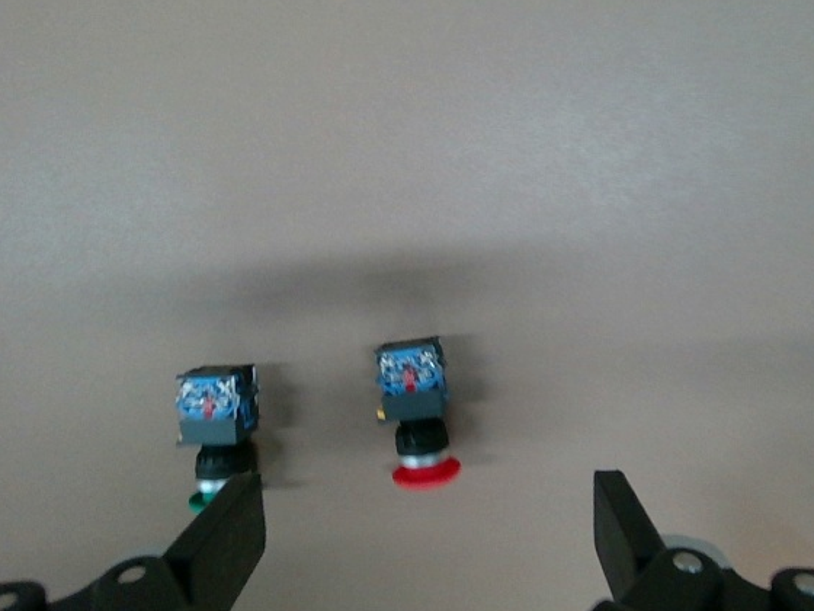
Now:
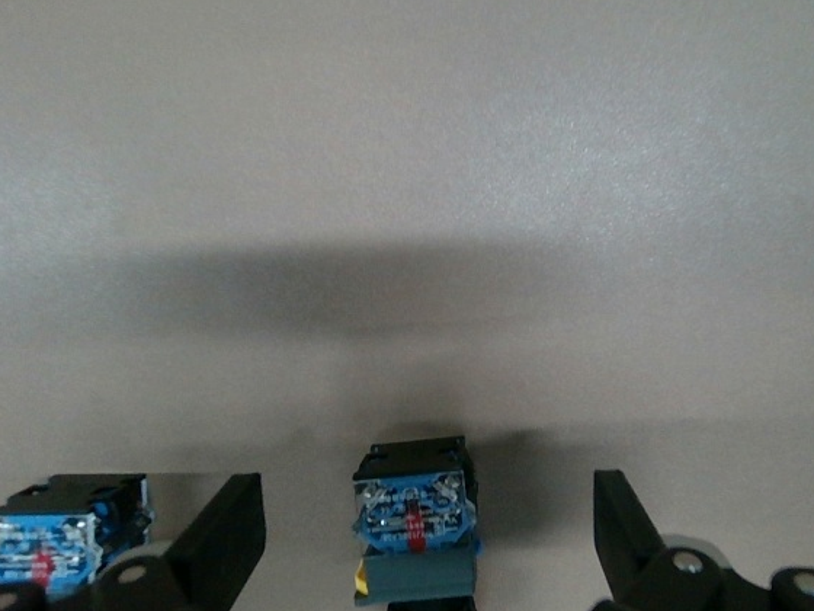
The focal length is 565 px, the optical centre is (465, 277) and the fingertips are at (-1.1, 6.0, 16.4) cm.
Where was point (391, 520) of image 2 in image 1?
[395, 375]
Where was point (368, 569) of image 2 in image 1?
[385, 404]
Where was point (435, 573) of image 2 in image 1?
[421, 404]
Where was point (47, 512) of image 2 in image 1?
[209, 376]
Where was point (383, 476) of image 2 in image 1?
[390, 351]
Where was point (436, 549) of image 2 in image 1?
[421, 390]
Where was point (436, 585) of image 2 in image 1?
[422, 411]
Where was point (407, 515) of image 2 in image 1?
[404, 372]
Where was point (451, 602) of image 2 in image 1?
[432, 425]
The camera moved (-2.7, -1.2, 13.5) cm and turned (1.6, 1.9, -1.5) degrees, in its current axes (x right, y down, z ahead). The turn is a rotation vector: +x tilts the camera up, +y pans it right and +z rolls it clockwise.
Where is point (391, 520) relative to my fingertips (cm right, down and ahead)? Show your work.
In image 1: (395, 375)
Lens distortion: small
With the camera's turn undone = (395, 375) rotated by (-1.6, -1.9, 1.5) degrees = (373, 390)
Shift in y = 390 − 520 = -130 px
Pixels from centre = 390 − 277 = 113 px
Depth = (focal length × move down − pixels from centre × move ahead) / shift = (565 × (-1.2) − 113 × 13.5) / (-130) = (-678 − 1525.5) / (-130) = -2203.5 / (-130) = 16.9 cm
Right of the camera = (x − centre x) × depth / focal length = (391 − 465) × 16.9 / 565 = -2.2 cm
Down from the camera = (y − centre y) × depth / focal length = (520 − 277) × 16.9 / 565 = 7.3 cm
From the fingertips = (right, down, depth) − fingertips = (-2.2, 7.3, 16.9) − (-1.1, 6.0, 16.4) = (-1.1, 1.3, 0.5) cm
Would closing now pinch that exact spot? maybe
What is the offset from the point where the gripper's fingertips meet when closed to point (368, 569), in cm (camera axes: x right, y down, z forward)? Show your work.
In image 1: (385, 404)
Lens distortion: small
With the camera's turn undone = (385, 404) rotated by (-1.6, -1.9, 1.5) degrees = (362, 419)
Shift in y = 419 − 569 = -150 px
Pixels from centre = 419 − 277 = 142 px
Depth = (focal length × move down − pixels from centre × move ahead) / shift = (565 × (-1.2) − 142 × 13.5) / (-150) = (-678 − 1917) / (-150) = -2595 / (-150) = 17.3 cm
Right of the camera = (x − centre x) × depth / focal length = (368 − 465) × 17.3 / 565 = -3.0 cm
Down from the camera = (y − centre y) × depth / focal length = (569 − 277) × 17.3 / 565 = 8.9 cm
From the fingertips = (right, down, depth) − fingertips = (-3.0, 8.9, 17.3) − (-1.1, 6.0, 16.4) = (-1.9, 2.9, 0.9) cm
Would closing now pinch that exact spot? no
